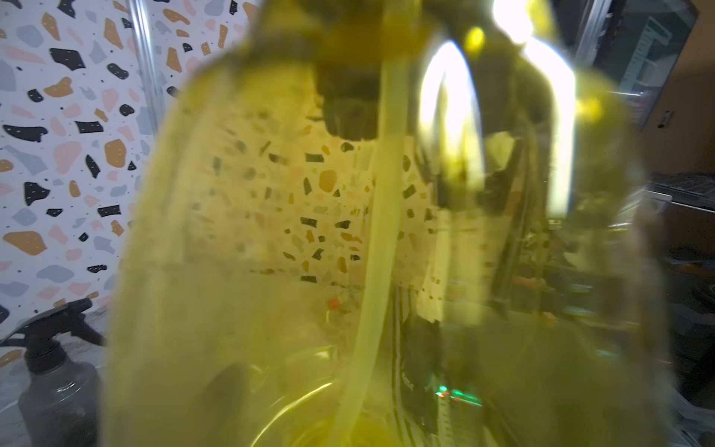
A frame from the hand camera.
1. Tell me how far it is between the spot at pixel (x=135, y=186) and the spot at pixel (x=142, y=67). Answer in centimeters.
approximately 28.6 centimeters
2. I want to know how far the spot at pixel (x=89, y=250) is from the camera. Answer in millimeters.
approximately 592 millimeters
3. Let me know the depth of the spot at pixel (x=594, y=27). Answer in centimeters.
approximately 46.2 centimeters
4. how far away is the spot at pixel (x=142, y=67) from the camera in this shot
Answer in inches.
approximately 25.1 inches
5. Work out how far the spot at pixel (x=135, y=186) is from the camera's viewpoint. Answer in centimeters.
approximately 68.1 centimeters
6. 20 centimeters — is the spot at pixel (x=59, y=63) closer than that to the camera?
no
